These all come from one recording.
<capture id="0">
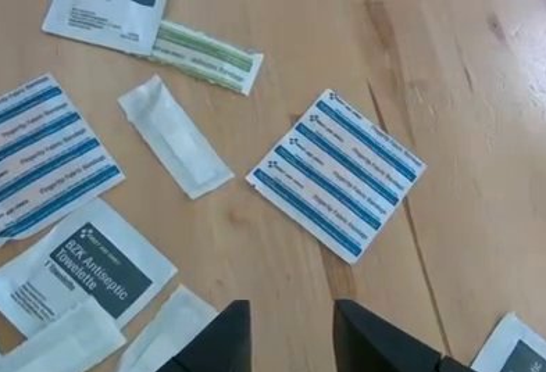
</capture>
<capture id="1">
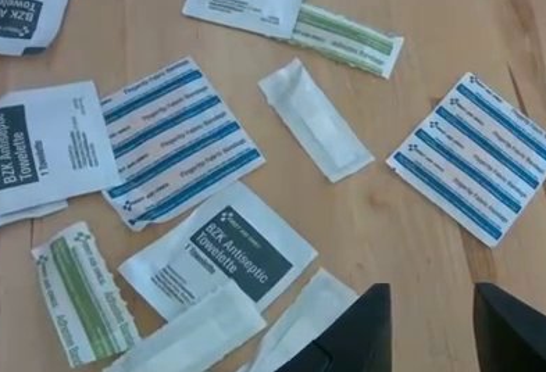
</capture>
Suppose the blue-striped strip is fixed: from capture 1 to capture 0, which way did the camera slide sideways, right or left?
right

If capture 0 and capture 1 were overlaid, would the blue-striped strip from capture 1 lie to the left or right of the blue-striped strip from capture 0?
right

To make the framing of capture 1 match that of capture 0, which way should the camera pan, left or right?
right

